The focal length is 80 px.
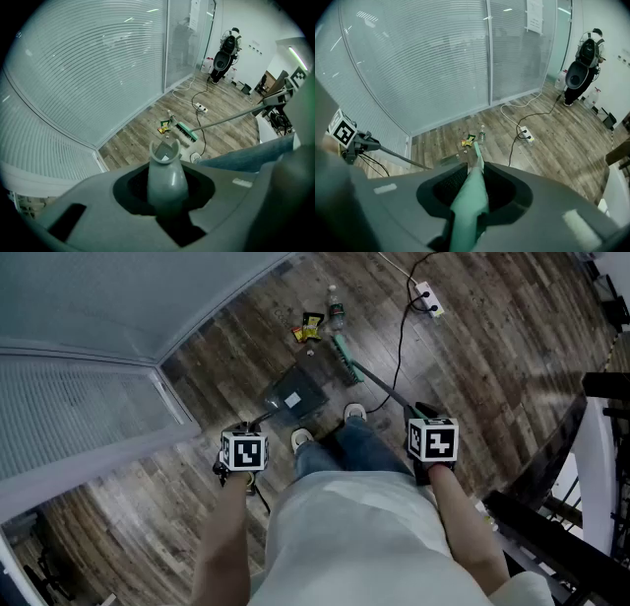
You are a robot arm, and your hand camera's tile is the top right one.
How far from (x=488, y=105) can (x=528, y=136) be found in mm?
682

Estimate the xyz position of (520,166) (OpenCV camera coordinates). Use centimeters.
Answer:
(44.4, 38.6, 66.6)

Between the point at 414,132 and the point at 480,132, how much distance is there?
91.4cm

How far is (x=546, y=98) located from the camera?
3.917 ft

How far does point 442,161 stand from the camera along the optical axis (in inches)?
31.64

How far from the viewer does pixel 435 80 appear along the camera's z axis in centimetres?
70.6

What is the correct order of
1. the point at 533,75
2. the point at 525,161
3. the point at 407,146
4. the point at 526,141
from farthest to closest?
1. the point at 533,75
2. the point at 407,146
3. the point at 526,141
4. the point at 525,161

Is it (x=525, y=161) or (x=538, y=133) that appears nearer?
(x=525, y=161)

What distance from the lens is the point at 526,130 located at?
838 mm

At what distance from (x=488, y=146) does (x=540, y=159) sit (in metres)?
0.559

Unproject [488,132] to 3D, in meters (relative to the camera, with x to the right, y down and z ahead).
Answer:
(0.191, 0.077, 0.946)

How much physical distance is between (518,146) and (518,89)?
914 millimetres

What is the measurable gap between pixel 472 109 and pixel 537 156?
0.967 m

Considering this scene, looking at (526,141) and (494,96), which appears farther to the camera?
(494,96)

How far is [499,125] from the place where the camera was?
991 millimetres

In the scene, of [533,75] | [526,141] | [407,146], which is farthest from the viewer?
[533,75]

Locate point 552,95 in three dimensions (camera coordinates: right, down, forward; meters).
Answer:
(1.644, -0.623, 1.232)

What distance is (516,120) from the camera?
99.3 cm

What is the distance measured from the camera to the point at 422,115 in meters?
0.918

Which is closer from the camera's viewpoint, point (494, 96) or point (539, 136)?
point (539, 136)

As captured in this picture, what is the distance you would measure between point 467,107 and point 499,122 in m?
0.469

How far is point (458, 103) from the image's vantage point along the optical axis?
1.000 metres

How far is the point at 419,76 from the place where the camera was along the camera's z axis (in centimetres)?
61.9
